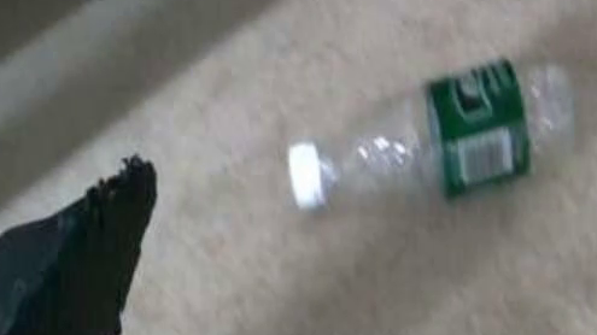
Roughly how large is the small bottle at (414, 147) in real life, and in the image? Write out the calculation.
Real size ≈ 18.1 cm
Endpoints: (292, 186), (571, 98)
Apparent size = √((571 − 292)² + (186 − 98)²) = 293 px
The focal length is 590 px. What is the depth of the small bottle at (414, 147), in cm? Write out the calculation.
Distance from the camera = focal length × real size / apparent size = 590 × 18.1 / 293 = 36.4 cm
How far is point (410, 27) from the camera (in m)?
0.488
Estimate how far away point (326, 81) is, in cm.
47.0
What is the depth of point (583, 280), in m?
0.356
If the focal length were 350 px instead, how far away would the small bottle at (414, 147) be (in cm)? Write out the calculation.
Distance from the camera = focal length × real size / apparent size = 350 × 18.1 / 293 = 21.6 cm
